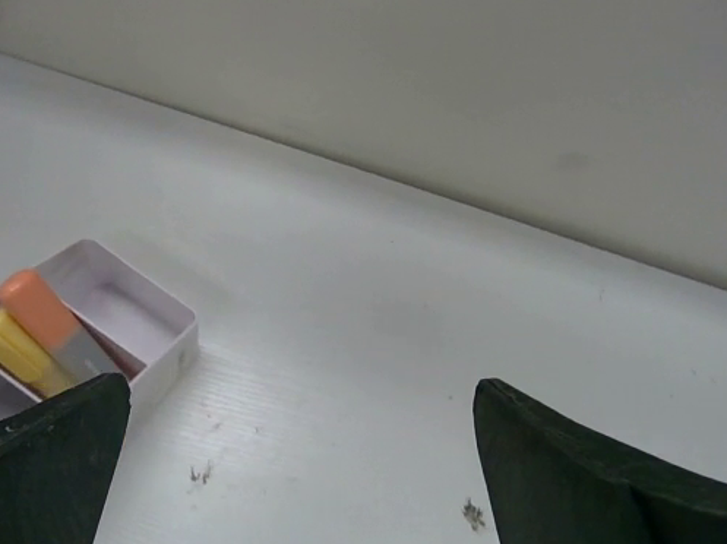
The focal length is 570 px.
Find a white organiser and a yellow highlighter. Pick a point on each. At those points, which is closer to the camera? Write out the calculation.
White organiser: at (138, 320), depth ≈ 42.3 cm
Yellow highlighter: at (5, 341), depth ≈ 31.0 cm
Depths: 31.0 < 42.3
Closer: yellow highlighter
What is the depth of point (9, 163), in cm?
45.2
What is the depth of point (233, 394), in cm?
41.8
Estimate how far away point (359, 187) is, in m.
0.497
